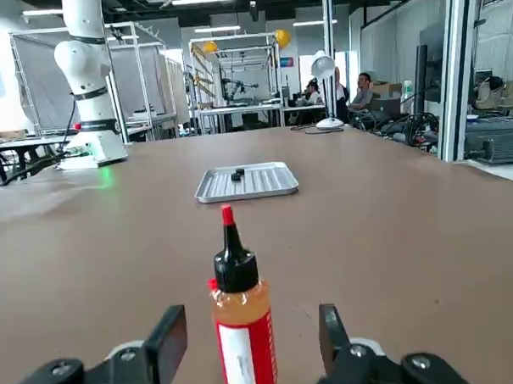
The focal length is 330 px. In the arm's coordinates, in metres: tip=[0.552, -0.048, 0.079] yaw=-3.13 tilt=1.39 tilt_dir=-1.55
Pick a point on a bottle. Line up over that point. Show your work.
Bottle: pixel (240, 296)
Going straight down, the gripper lands: below the picture
Offset right in the picture ≈ -0.008 m
Offset up in the picture ≈ 0.010 m
Picture right, in the arm's axes = (cos(yaw), sin(yaw)) = (cos(-3.13), sin(-3.13)) = (-1.000, -0.012)
Picture up, in the arm's axes = (-sin(yaw), cos(yaw)) = (0.012, -1.000)
Move = offset right × picture right + offset up × picture up = -0.008 × (-1.000, -0.012) + 0.010 × (0.012, -1.000) = (0.008, -0.010) m
Goal = tip + move = (0.552, -0.048) + (0.008, -0.010) = (0.560, -0.058) m
Distance to move = √(0.008² + (-0.010)²) = 0.013 m
Lined up to begin with (within 0.02 m)? 0.013 < 0.02, so yes
